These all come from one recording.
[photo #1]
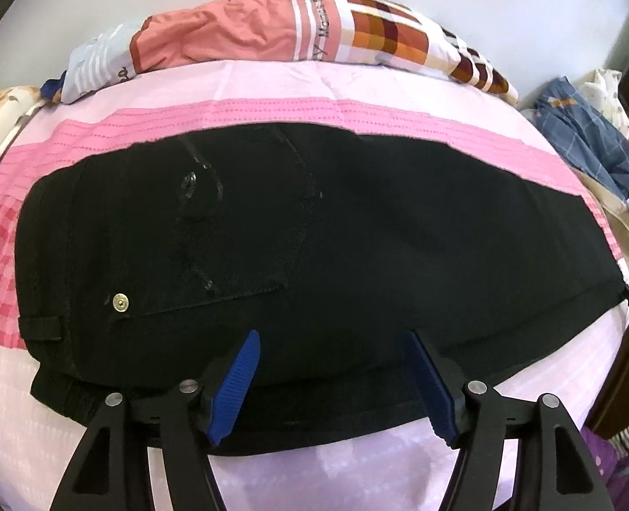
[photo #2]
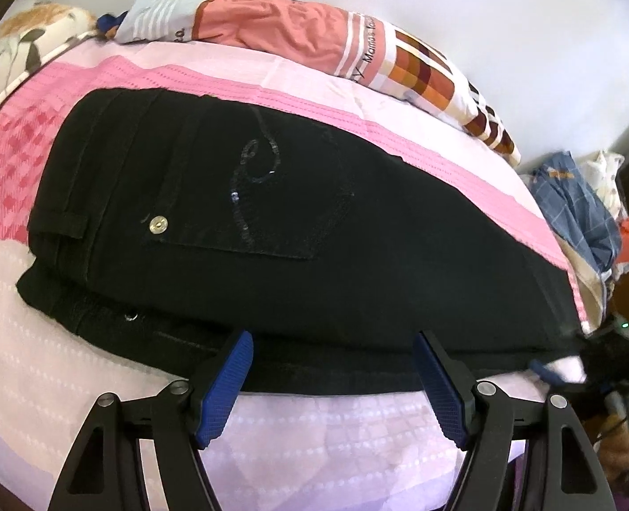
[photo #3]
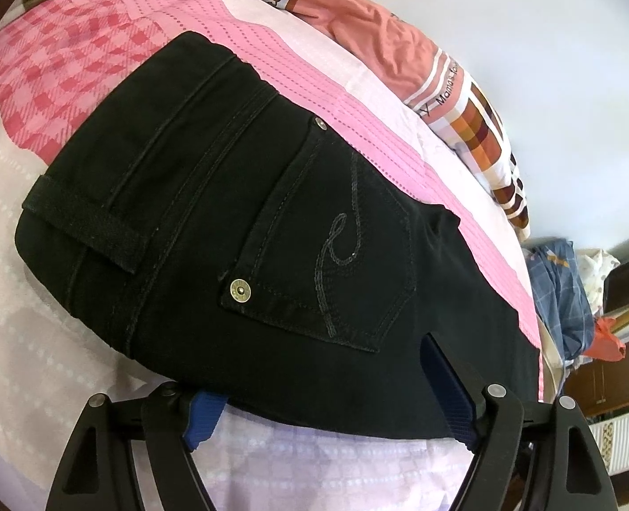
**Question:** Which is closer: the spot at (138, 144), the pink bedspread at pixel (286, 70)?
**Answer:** Looks like the spot at (138, 144).

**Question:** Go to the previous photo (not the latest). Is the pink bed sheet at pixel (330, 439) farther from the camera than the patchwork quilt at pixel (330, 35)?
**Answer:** Nope

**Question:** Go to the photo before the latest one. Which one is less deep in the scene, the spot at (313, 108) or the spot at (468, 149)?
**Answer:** The spot at (313, 108) is closest.

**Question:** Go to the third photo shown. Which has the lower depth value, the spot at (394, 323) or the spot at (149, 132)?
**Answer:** That's the spot at (149, 132).

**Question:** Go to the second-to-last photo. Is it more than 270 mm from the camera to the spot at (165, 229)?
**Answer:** Nope

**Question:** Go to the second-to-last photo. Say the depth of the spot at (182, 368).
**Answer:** It's roughly 117 mm from the lens.

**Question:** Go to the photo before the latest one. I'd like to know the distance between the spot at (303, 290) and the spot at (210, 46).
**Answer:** ~438 mm

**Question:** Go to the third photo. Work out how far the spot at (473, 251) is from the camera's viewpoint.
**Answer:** That's 348 mm.

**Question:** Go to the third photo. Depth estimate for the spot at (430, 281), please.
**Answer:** I'd say 200 mm.

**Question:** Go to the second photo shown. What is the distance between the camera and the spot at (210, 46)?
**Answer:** It's about 330 mm away.

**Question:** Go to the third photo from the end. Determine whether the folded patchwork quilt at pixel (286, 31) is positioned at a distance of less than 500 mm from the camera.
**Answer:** Yep

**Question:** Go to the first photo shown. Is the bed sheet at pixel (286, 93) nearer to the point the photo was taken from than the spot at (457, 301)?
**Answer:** Nope

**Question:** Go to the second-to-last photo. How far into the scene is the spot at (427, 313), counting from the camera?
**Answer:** Close to 189 mm.

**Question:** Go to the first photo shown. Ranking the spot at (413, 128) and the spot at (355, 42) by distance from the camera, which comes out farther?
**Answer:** It's the spot at (355, 42).

